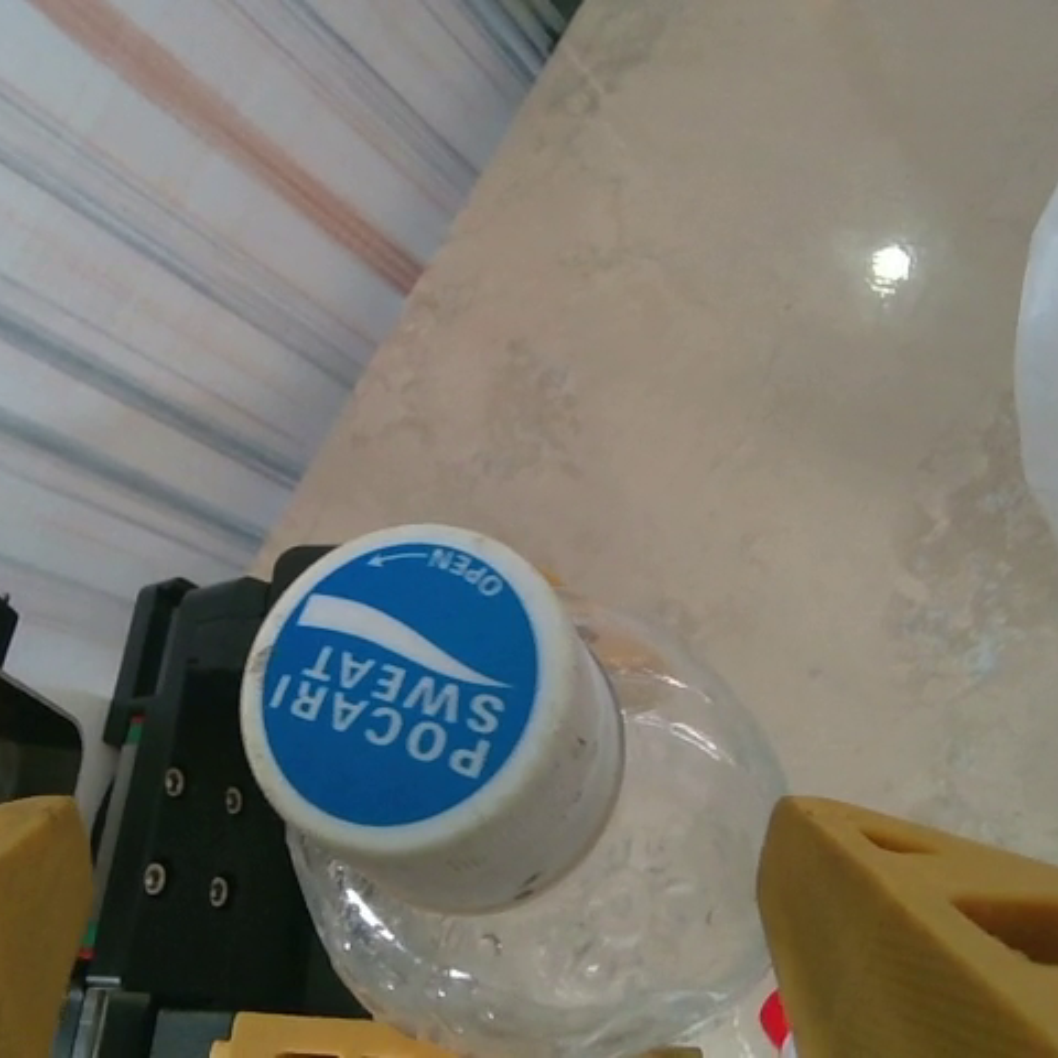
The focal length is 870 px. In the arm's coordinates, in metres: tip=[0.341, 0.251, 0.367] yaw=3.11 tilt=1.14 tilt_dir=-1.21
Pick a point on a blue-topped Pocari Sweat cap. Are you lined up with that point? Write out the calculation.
Blue-topped Pocari Sweat cap: at (428, 717)
Spot straight below the gripper: (1030, 977)
Error right in the image ≈ 0.013 m, ignoring height (the point only appears left of the landing spot because of the viewpoint)
Error up in the image ≈ 0.006 m
Image right, in the arm's axes = (cos(yaw), sin(yaw)) = (cos(3.11), sin(3.11)) = (-1.000, 0.032)
Image up, in the arm's axes = (-sin(yaw), cos(yaw)) = (-0.032, -1.000)
Move = error right × image right + error up × image up = 0.013 × (-1.000, 0.032) + 0.006 × (-0.032, -1.000) = (-0.013, -0.006) m
Target = tip + move = (0.341, 0.251) + (-0.013, -0.006) = (0.328, 0.245) m
Length of the move = √((-0.013)² + (-0.006)²) = 0.014 m
Lined up (within 0.02 m)? 0.014 < 0.02, so yes
